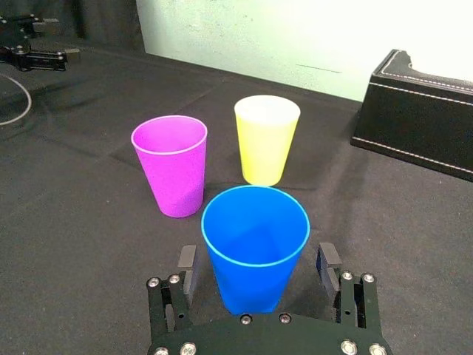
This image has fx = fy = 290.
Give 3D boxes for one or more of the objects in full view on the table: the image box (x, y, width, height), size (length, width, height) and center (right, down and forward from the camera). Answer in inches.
- blue plastic cup: [201, 186, 109, 128], [2.4, 2.4, 3.2], [0.4, 2.2, 7.7] in

